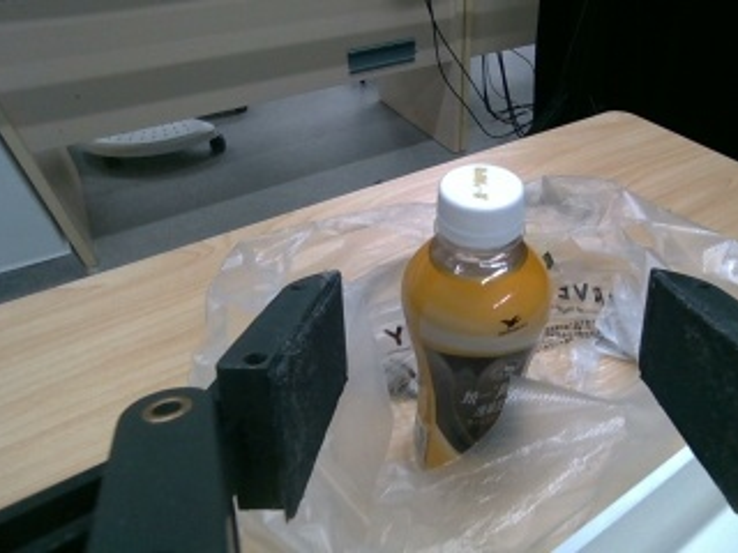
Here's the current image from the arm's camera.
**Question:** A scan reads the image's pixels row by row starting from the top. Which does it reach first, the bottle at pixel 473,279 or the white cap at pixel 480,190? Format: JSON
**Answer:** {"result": "the white cap"}

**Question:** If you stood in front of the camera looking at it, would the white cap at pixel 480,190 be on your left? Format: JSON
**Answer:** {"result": "yes"}

